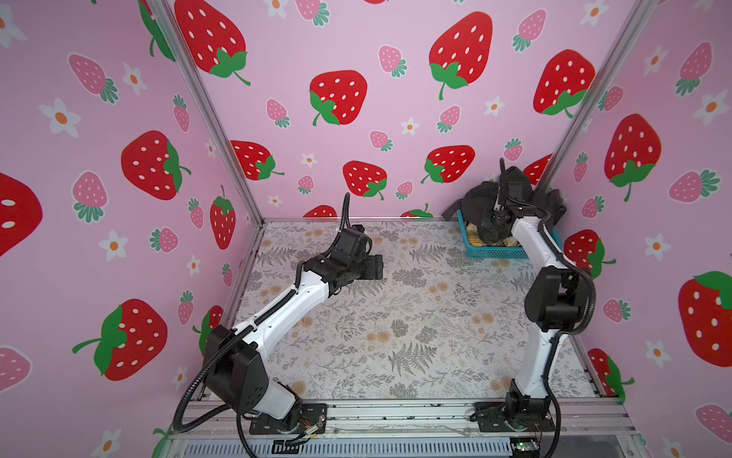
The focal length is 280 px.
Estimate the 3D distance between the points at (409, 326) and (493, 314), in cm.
29.3
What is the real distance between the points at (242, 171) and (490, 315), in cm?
105.0
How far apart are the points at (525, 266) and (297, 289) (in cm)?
91.8
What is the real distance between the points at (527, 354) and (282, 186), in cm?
100.6
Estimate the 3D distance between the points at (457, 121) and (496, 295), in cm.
62.1
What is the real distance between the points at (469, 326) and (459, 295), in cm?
11.6
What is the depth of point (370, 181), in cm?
112.7
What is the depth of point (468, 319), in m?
0.94
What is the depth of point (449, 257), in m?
1.11
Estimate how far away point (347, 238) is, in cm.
62.9
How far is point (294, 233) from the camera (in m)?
1.19
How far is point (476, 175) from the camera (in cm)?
111.1
